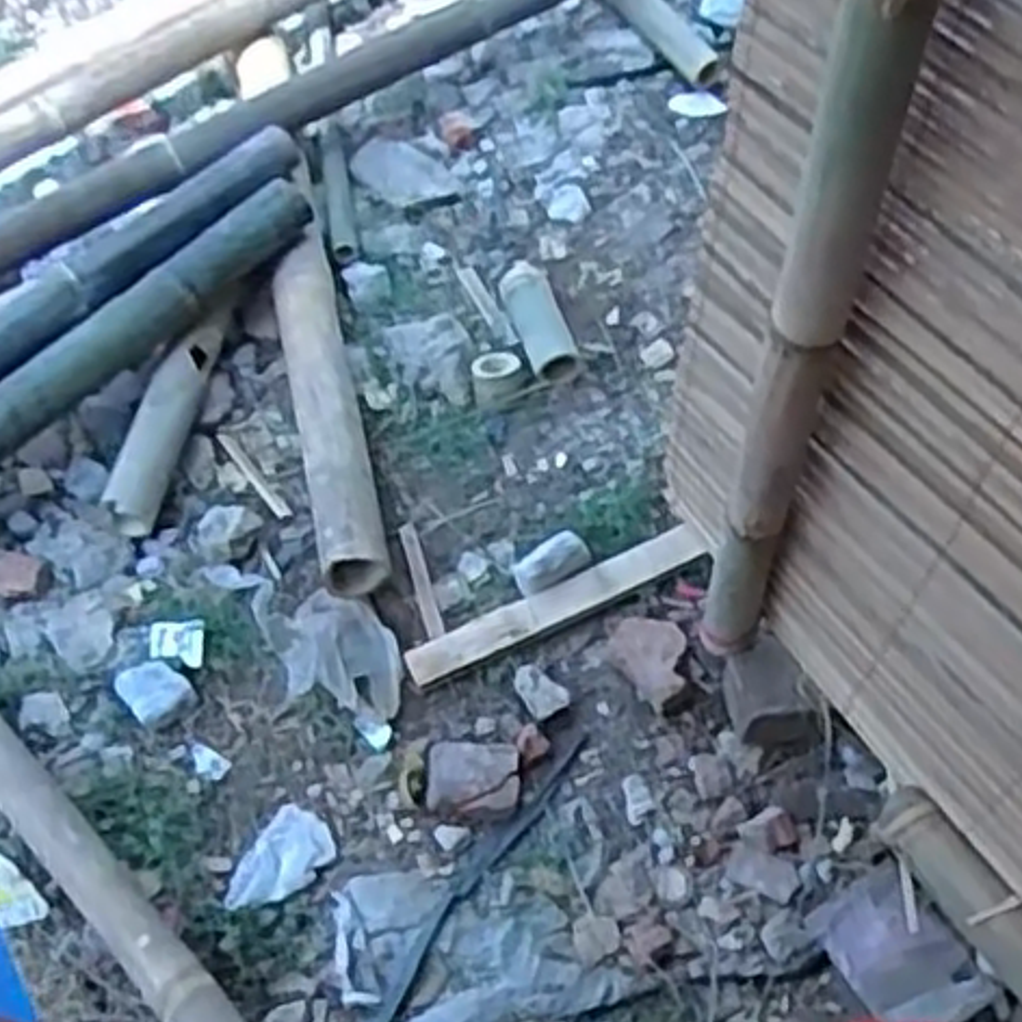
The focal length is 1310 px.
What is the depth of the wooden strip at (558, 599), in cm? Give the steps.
Edges: (409, 675), (703, 541)
True size ≈ 41.3 cm
Size in the image = sqrt((703 - 409)^2 + (675 - 541)^2) = 323 px
Depth = focal length * true size / size in the image = 1310 * 41.3 / 323 = 167.5 cm
